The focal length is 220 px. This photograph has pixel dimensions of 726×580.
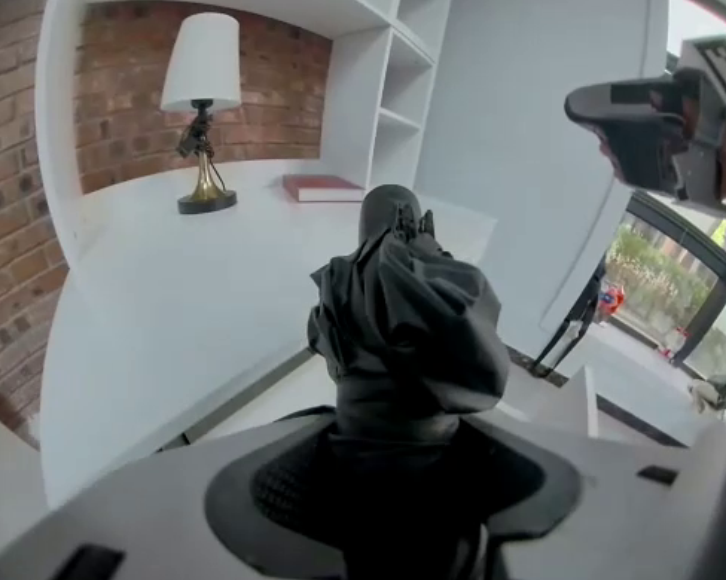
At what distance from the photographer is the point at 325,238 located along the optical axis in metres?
0.35

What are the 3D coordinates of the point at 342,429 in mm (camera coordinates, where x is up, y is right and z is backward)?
(-62, -10, -91)

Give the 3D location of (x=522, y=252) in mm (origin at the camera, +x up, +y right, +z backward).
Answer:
(194, 764, -915)

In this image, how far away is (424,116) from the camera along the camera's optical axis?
2.345ft

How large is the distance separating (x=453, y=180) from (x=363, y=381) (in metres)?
1.22

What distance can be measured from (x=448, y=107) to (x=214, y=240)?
122.1cm

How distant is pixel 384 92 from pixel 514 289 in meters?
1.09

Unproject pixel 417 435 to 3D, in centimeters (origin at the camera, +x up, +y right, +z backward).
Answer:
(-5.9, 2.1, -7.9)

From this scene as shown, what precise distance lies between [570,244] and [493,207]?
1.337ft

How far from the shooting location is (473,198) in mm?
1001

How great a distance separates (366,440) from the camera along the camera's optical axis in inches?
3.26

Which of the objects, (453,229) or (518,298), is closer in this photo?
(453,229)

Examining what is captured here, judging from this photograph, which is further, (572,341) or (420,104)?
(572,341)

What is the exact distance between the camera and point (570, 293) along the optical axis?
79.9 centimetres

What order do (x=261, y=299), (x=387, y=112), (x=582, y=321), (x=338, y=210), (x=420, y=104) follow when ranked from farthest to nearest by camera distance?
(x=582, y=321)
(x=420, y=104)
(x=387, y=112)
(x=338, y=210)
(x=261, y=299)

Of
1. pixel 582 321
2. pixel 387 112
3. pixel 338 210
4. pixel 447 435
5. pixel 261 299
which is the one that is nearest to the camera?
pixel 447 435

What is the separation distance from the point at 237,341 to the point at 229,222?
0.29 metres

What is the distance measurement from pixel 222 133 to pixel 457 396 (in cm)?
82.7

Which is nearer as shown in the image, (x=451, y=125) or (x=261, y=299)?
(x=261, y=299)

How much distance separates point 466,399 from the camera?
0.07 meters

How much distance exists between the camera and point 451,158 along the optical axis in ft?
3.30

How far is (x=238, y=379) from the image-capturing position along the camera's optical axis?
5.79 inches

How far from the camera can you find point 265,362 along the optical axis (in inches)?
6.37
